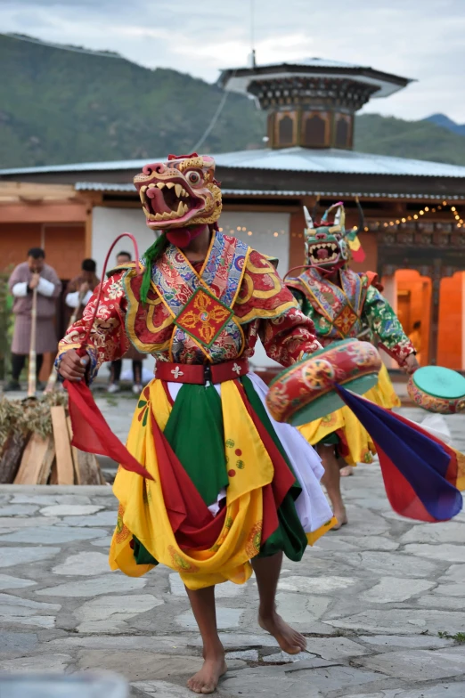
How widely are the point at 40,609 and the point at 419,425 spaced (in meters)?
1.83

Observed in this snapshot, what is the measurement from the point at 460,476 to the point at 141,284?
133 centimetres

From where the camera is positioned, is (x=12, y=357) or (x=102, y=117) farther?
(x=102, y=117)

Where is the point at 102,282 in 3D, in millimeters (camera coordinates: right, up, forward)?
(-485, 249, 3760)

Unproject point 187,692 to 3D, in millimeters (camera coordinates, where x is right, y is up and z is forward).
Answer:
(-152, -1159, 3387)

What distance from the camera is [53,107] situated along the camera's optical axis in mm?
48094

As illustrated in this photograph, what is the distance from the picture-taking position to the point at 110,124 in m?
47.5

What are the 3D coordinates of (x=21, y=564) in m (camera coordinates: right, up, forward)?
(-1.05, -1.07, 4.98)

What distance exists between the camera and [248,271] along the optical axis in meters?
3.76

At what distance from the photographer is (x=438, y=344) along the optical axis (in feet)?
53.2

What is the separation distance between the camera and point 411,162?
17109mm

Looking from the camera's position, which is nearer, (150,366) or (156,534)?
(156,534)

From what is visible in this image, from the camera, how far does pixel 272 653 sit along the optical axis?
3.77m

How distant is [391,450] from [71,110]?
47.1m

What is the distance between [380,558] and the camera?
207 inches

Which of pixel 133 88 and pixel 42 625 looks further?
pixel 133 88

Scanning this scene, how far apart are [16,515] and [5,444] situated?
0.99m

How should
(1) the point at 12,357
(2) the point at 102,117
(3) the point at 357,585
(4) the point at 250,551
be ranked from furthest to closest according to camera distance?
(2) the point at 102,117
(1) the point at 12,357
(3) the point at 357,585
(4) the point at 250,551

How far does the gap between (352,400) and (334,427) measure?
255 centimetres

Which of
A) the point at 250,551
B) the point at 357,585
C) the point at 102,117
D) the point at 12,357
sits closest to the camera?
the point at 250,551

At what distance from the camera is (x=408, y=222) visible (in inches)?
581

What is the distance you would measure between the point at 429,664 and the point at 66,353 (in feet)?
5.65

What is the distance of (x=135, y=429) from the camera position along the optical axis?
3.64 m
